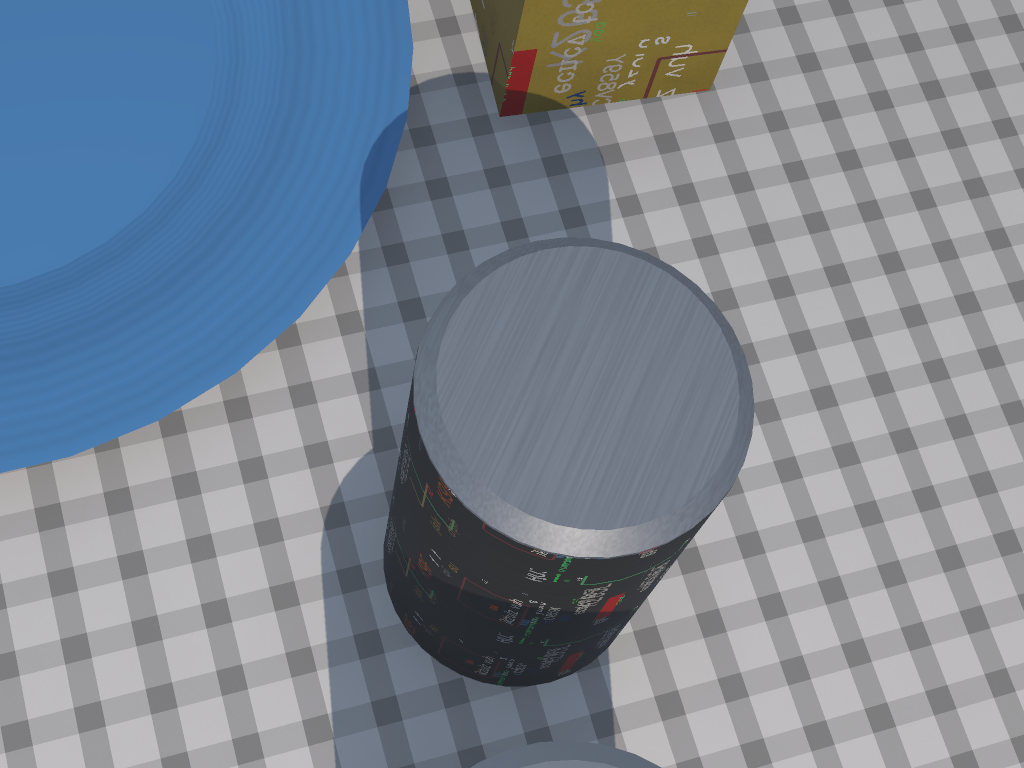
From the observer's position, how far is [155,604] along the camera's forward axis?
1.316 feet

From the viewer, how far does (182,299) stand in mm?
421

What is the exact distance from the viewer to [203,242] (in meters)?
0.429

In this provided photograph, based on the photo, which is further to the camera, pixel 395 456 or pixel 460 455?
pixel 395 456

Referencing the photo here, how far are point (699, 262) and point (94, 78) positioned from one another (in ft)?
0.582

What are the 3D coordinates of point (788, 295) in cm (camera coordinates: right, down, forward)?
(7.8, -2.5, 45.7)

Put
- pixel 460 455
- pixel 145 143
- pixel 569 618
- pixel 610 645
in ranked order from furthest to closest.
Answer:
pixel 145 143 > pixel 610 645 > pixel 569 618 > pixel 460 455

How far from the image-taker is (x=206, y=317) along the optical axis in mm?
418

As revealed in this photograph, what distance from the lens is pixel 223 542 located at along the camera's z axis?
0.409m

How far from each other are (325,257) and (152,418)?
6.3 centimetres

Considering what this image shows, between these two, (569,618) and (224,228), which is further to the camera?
(224,228)

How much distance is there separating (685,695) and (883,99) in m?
0.194

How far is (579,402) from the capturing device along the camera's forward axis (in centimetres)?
30.3

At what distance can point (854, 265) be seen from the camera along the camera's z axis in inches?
18.23

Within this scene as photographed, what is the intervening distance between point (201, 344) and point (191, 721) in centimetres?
9.5

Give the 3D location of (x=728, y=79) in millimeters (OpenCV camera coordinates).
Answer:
(65, -91, 482)

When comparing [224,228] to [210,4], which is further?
[210,4]

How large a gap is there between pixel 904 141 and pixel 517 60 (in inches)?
4.87

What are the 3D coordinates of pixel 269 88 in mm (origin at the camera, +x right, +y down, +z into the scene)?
(-68, -83, 451)

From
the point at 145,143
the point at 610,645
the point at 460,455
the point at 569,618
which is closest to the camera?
the point at 460,455

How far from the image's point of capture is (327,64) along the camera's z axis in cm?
45.3

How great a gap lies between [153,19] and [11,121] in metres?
0.051

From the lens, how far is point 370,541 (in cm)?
41.4
